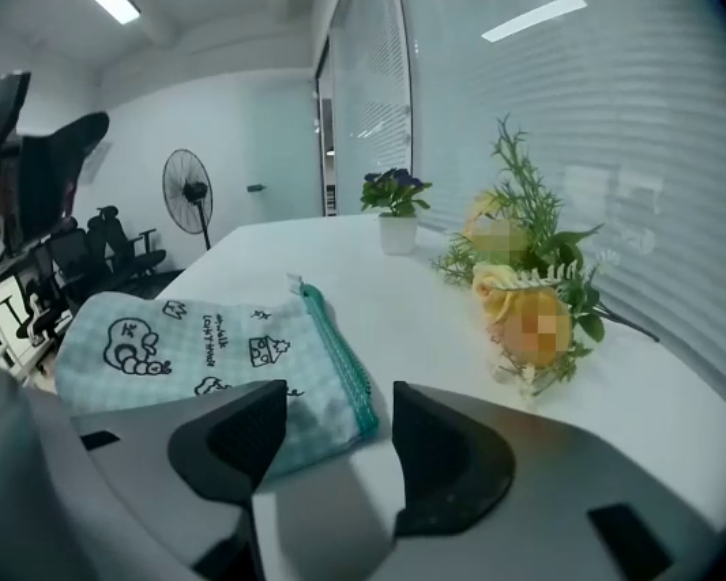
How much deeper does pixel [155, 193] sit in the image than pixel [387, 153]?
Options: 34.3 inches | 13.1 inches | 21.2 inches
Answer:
34.3 inches
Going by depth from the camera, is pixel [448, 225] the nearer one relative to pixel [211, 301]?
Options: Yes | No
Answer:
No
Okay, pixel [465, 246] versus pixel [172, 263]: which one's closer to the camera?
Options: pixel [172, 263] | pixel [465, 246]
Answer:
pixel [465, 246]
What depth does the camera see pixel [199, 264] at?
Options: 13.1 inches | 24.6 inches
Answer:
13.1 inches
